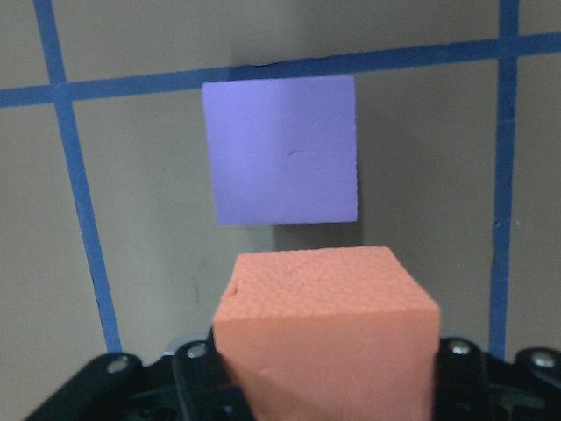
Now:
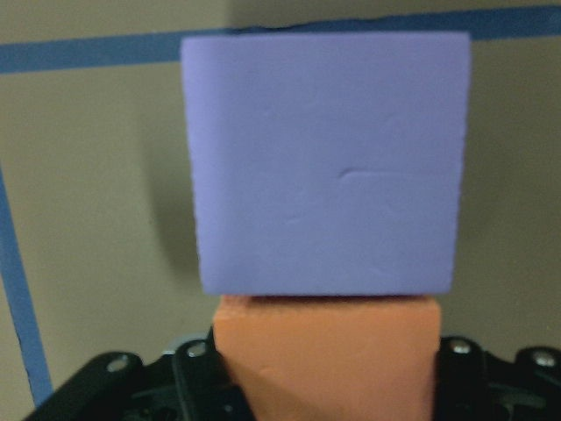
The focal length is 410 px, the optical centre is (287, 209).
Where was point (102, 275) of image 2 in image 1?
[149, 232]
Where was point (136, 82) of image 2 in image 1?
[171, 103]
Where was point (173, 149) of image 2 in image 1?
[195, 145]
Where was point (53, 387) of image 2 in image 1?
[115, 313]
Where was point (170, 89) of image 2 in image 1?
[193, 106]
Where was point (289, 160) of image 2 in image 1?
[261, 146]
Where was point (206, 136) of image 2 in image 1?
[217, 135]
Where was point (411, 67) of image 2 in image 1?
[323, 95]
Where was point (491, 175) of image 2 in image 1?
[407, 157]
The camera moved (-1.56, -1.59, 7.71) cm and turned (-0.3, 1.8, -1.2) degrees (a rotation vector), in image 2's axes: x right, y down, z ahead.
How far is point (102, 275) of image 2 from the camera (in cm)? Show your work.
In image 1: (149, 232)
Lens distortion: small
Without the rotation = (149, 232) rotated by (0.3, -1.8, 1.2) degrees = (134, 227)
Parallax in y = 227 - 275 = -48 px
Pixels from centre = 227 - 209 = 18 px
Depth = (focal length × move down - pixels from centre × move ahead) / parallax = (410 × (-1.59) - 18 × 7.71) / (-48) = (-651.9 - 138.78) / (-48) = -790.68 / (-48) = 16.5 cm
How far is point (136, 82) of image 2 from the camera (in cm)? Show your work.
In image 1: (171, 103)
Lens distortion: small
Without the rotation = (171, 103) rotated by (0.3, -1.8, 1.2) degrees = (159, 97)
Parallax in x = 159 - 136 = 23 px
Pixels from centre = 159 - 287 = -128 px
Depth = (focal length × move right - pixels from centre × move ahead) / parallax = (410 × (-1.56) - (-128) × 7.71) / 23 = (-639.6 - (-986.88)) / 23 = 347.28 / 23 = 15.1 cm
